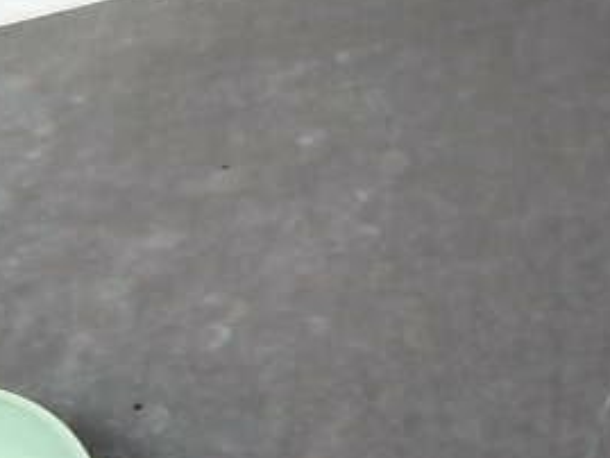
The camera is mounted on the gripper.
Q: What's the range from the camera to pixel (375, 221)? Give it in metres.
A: The depth of pixel (375, 221) is 0.397 metres.
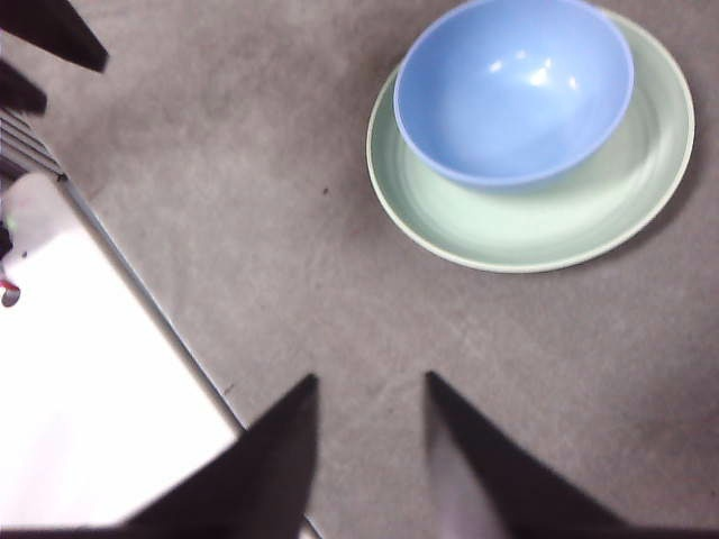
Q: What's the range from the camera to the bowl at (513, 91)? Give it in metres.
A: The depth of the bowl at (513, 91) is 0.353 metres.
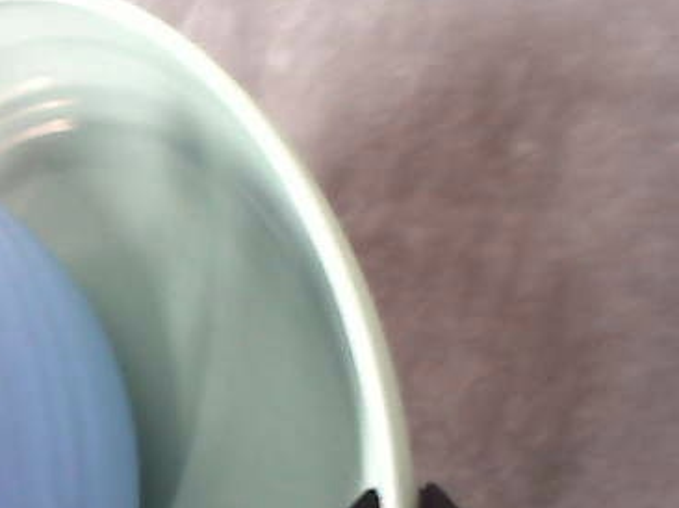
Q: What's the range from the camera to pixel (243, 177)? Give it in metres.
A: The depth of pixel (243, 177) is 0.145 metres.
